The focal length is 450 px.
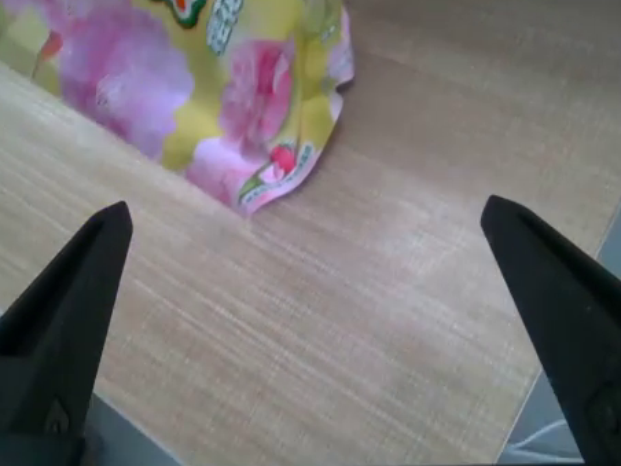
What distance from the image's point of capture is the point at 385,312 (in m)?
0.239

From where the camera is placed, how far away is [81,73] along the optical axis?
14.5cm

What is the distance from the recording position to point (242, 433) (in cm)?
23.1

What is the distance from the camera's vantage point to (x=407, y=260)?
245 mm

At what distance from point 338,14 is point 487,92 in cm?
9.6

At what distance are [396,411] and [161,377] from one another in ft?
0.419

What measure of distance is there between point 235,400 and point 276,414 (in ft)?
0.077

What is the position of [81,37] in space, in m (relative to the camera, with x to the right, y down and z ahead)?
(-0.077, -0.066, 0.144)

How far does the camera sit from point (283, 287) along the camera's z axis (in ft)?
0.819

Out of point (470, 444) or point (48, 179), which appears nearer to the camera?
point (470, 444)

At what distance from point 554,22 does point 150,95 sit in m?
0.240

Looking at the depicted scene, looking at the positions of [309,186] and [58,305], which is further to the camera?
[309,186]

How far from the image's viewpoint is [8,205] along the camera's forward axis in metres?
0.291

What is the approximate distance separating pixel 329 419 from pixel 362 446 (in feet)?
0.064

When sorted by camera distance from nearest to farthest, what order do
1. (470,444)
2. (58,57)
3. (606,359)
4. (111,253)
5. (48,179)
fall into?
(606,359) → (111,253) → (58,57) → (470,444) → (48,179)

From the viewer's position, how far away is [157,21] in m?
0.152

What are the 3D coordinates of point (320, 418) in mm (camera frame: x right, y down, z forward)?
(5, 94, 228)

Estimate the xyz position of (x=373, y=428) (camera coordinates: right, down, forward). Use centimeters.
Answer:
(3.0, 9.6, 22.3)

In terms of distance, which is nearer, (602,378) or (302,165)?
(602,378)

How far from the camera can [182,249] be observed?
0.868ft

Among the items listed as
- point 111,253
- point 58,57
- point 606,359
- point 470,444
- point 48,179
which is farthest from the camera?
point 48,179

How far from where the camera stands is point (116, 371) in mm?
250

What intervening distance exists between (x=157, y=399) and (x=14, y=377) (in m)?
0.195
